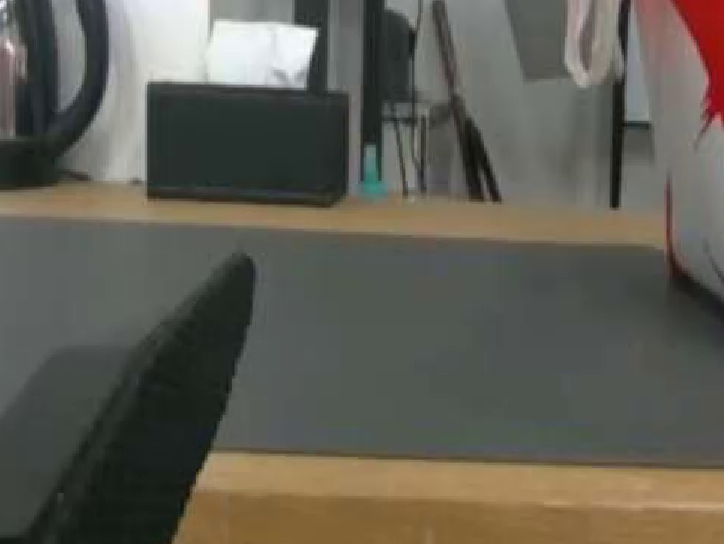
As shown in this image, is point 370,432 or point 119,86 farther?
point 119,86

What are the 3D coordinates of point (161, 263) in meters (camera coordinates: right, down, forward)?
(-0.141, -0.005, 0.556)

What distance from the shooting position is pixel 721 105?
34.5 centimetres

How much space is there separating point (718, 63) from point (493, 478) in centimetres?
20.5

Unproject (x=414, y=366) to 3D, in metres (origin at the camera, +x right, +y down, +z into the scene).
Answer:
(0.027, 0.036, 0.364)

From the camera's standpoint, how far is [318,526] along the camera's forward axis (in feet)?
0.855

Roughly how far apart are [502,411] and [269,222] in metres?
0.453

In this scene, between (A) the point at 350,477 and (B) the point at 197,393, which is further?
(A) the point at 350,477

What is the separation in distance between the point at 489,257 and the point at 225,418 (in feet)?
1.118

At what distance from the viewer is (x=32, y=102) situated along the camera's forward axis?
898 millimetres

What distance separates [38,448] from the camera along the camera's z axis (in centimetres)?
8.7

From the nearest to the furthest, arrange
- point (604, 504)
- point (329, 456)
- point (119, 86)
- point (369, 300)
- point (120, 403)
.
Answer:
1. point (120, 403)
2. point (604, 504)
3. point (329, 456)
4. point (369, 300)
5. point (119, 86)

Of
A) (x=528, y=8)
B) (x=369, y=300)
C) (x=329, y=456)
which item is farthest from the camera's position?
(x=528, y=8)

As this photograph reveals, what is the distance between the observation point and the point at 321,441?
29.3 centimetres

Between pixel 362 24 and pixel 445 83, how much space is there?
1.585 metres

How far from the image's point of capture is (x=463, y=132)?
9.367 feet

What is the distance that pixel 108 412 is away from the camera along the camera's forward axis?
0.300ft

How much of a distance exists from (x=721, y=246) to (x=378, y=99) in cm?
119.7

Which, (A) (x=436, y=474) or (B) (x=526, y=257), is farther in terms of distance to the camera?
(B) (x=526, y=257)

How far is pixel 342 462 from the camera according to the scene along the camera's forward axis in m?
0.280

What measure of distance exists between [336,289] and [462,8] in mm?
2887

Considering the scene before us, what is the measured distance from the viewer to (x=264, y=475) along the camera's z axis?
27.2 cm

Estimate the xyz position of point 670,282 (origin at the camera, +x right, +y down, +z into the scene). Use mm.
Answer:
(232, 8, 519)
